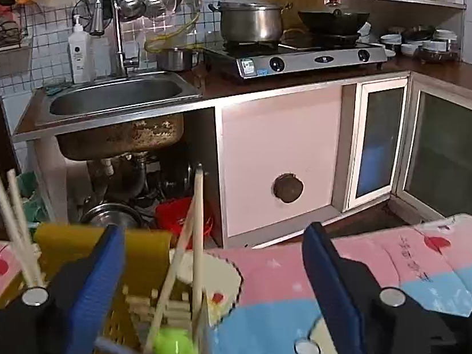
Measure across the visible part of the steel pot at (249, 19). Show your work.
True span ≈ 22.6 cm
Opposite edges: (220, 15), (281, 15)
Span in the image = 281 - 220 = 61 px
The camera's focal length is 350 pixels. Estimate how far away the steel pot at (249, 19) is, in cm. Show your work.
Depth = focal length · true span / span in the image = 350 · 22.6 / 61 = 129.7 cm
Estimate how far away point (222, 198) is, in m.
1.226
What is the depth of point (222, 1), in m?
1.260
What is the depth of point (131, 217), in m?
1.279
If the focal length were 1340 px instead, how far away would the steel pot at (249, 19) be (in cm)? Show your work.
Depth = focal length · true span / span in the image = 1340 · 22.6 / 61 = 496.5 cm
